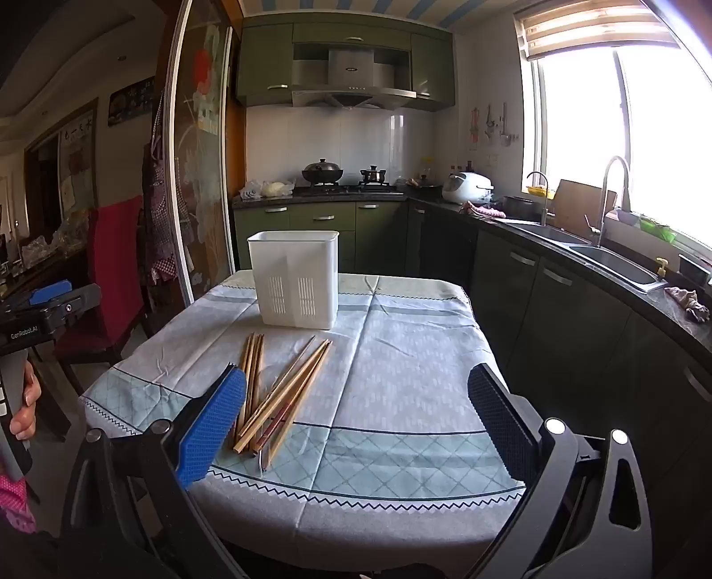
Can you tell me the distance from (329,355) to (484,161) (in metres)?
1.964

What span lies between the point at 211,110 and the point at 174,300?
3.782 ft

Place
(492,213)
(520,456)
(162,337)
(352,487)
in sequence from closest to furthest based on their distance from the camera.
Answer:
(520,456)
(352,487)
(162,337)
(492,213)

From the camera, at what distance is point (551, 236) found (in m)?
1.051

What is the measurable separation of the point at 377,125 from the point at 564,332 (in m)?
2.221

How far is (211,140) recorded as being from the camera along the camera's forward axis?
1.250m

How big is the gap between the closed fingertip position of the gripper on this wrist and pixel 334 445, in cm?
18.1

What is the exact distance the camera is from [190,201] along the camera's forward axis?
3.438 ft

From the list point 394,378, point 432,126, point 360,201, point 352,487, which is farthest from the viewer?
point 432,126

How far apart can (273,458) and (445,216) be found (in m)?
1.439

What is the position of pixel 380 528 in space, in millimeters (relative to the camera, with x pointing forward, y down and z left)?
(171, 202, -23)

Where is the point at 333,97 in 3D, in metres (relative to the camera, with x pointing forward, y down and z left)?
(1.722, -1.517, 0.156)

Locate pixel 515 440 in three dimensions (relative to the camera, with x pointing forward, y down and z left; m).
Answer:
(0.066, 0.046, -0.051)

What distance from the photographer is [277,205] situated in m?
1.779

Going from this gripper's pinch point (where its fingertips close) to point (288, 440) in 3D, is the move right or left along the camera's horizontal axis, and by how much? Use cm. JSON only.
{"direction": "left", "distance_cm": 7.2}

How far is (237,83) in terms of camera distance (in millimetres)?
1441

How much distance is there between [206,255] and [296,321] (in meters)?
1.108

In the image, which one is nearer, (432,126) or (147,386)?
(147,386)

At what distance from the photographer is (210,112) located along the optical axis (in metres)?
1.157

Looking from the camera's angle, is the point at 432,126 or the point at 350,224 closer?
the point at 350,224

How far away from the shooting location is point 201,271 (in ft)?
3.985

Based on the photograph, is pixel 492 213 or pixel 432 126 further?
pixel 432 126

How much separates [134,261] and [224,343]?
1.089m

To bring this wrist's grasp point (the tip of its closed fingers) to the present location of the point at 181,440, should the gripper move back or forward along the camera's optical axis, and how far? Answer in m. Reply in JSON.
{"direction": "back", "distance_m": 0.070}

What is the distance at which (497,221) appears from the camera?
3.613 ft

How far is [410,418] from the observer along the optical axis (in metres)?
0.294

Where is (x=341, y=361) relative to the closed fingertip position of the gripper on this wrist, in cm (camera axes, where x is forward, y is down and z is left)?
(26.3, 6.1, 1.8)
